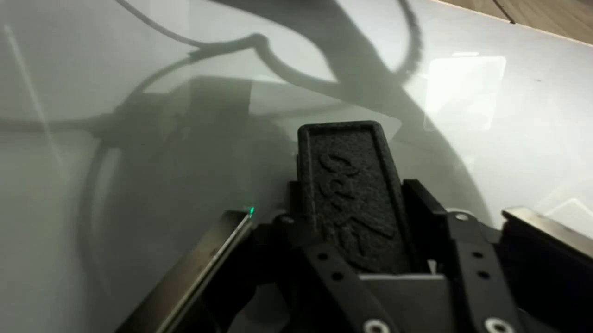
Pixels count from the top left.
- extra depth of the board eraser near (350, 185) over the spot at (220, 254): 6cm
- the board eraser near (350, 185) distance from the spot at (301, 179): 2cm
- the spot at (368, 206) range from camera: 15cm
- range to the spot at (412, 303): 9cm
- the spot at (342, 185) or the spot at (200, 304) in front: the spot at (200, 304)
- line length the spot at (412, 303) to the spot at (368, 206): 7cm
